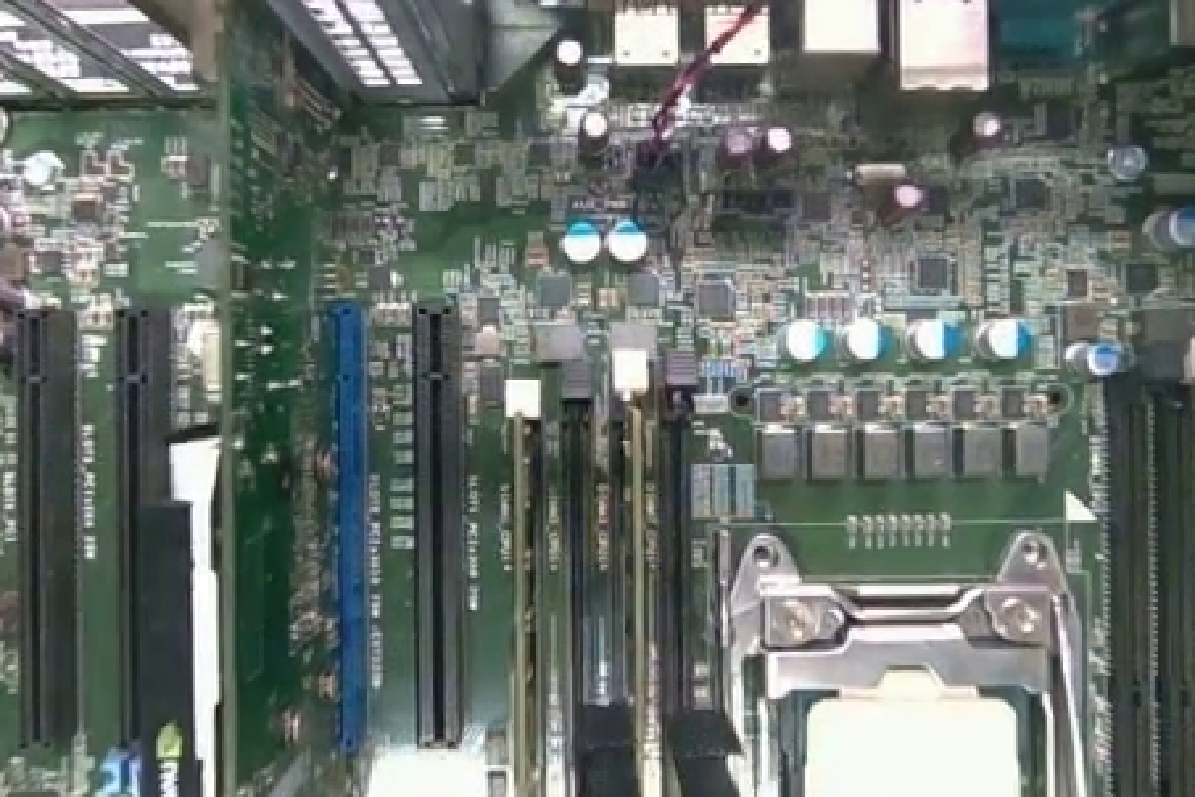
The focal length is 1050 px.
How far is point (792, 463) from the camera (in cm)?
21.4
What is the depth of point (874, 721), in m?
0.211
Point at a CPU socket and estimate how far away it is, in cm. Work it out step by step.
Pixel: (906, 737)
Endpoints: (729, 701), (1080, 701)
Apparent size = 1080 - 729 = 351 px
Real size ≈ 7.2 cm
Depth = focal length × real size / apparent size = 1050 × 7.2 / 351 = 21.5 cm
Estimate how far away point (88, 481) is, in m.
0.219
